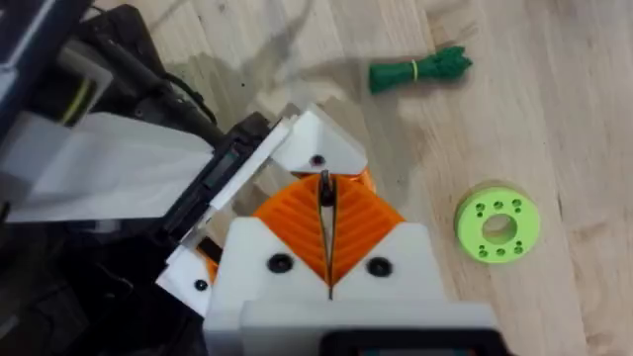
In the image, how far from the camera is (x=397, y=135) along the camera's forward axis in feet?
1.322

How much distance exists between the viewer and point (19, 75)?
10.3 centimetres

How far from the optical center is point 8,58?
100mm

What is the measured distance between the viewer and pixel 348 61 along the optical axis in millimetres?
387

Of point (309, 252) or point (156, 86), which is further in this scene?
point (156, 86)

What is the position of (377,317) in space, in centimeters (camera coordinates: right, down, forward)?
(1.7, 4.4, 10.9)

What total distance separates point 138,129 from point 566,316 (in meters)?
0.514

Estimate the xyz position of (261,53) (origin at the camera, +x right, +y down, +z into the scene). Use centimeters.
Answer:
(-6.4, -12.9, 39.1)

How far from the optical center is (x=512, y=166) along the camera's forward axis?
0.403 meters

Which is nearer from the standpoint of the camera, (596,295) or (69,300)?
(596,295)

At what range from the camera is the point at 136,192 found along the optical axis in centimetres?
19.8

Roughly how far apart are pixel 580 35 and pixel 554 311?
1.057 ft

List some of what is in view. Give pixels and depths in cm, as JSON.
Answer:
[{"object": "vegetable", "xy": [420, 68], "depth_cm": 36.3}]

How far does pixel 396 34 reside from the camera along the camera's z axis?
0.377 m

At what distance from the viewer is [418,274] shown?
5.51 inches

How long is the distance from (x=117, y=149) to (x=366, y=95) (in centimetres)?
27.7

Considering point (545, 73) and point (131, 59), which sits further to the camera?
point (545, 73)

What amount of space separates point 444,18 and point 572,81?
0.150 meters
